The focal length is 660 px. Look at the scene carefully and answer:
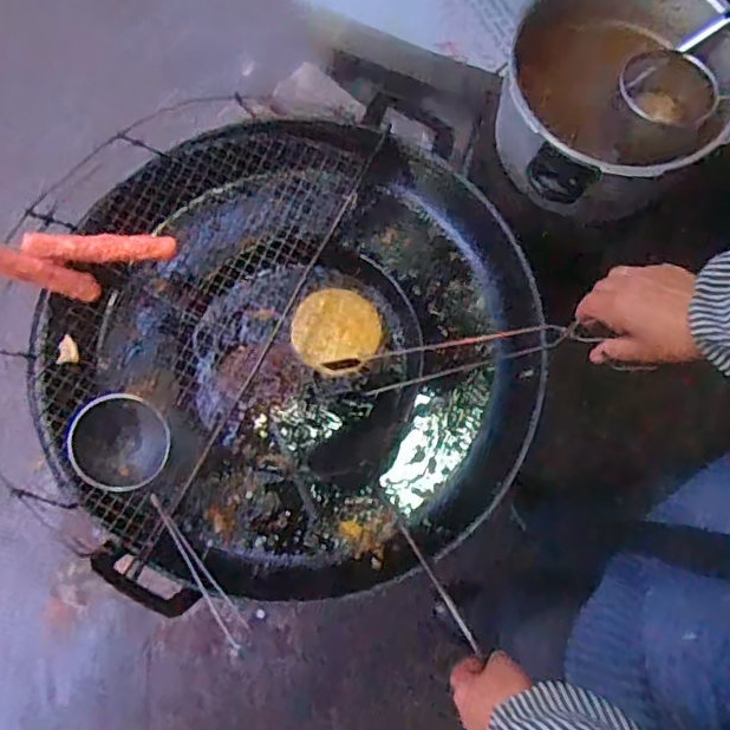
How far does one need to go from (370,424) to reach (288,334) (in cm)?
14.9

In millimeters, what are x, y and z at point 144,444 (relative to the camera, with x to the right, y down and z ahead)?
(-242, 87, 719)

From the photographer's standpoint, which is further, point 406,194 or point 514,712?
point 406,194

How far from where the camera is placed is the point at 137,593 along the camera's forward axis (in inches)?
25.82

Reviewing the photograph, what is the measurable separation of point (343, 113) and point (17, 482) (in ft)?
3.42

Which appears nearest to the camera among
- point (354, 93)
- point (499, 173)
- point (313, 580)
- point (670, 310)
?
point (670, 310)

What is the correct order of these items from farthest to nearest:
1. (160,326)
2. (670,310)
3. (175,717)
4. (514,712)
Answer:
(175,717)
(160,326)
(670,310)
(514,712)

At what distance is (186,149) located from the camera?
2.569 feet

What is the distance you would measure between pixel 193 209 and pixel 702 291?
0.57 metres

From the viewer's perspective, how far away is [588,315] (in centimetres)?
59.8

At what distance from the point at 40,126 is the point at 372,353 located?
1.23 metres

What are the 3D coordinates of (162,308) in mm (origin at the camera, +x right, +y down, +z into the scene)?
(-241, -67, 780)

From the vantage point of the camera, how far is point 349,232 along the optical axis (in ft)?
2.70

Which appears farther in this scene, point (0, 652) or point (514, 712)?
point (0, 652)

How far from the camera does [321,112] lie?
151.2cm

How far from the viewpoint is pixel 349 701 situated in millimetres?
1281

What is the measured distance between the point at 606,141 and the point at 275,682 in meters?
1.11

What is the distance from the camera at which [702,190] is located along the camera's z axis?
84.4cm

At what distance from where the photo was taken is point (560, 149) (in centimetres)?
74.1

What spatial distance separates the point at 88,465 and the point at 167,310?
200 millimetres

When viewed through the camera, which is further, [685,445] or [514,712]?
[685,445]

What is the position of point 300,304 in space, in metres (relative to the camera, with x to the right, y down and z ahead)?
(-0.080, -0.075, 0.811)

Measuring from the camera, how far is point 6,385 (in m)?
1.25
